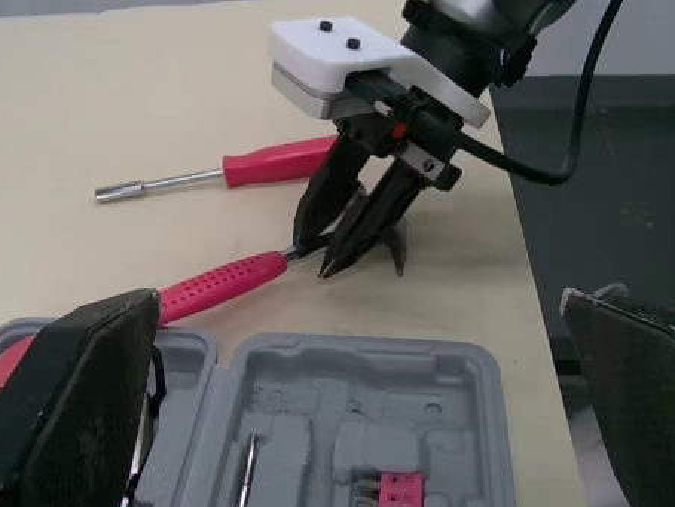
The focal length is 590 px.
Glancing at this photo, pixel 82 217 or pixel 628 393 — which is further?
pixel 82 217

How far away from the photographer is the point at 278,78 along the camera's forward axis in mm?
247

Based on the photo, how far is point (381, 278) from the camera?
0.31 meters

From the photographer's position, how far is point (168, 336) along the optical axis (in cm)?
27.9

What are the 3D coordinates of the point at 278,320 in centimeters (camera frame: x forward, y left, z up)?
(29.7, 3.0, -3.4)

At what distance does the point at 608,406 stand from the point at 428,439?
159 mm

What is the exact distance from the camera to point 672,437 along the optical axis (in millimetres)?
73

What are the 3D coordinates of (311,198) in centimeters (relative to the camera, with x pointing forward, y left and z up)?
(30.9, 1.4, 2.9)

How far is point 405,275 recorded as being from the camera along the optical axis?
314 mm

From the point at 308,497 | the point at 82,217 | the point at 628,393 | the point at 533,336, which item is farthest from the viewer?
the point at 82,217

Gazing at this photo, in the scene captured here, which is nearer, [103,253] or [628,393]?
[628,393]

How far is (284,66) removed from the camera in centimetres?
23.7

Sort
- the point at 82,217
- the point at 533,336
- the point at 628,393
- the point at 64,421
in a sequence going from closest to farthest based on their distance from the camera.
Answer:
the point at 64,421, the point at 628,393, the point at 533,336, the point at 82,217

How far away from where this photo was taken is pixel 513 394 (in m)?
0.26

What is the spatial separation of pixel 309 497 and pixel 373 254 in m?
0.14

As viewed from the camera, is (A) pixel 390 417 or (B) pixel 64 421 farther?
(A) pixel 390 417

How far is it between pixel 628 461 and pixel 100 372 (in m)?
0.07

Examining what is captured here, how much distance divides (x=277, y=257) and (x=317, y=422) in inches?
3.76

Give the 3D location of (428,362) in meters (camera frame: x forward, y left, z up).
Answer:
(0.259, -0.040, -0.048)

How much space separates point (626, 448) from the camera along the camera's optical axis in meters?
0.08

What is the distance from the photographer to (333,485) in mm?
225

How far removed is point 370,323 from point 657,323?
0.22 metres

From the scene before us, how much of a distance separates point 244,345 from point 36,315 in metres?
0.13
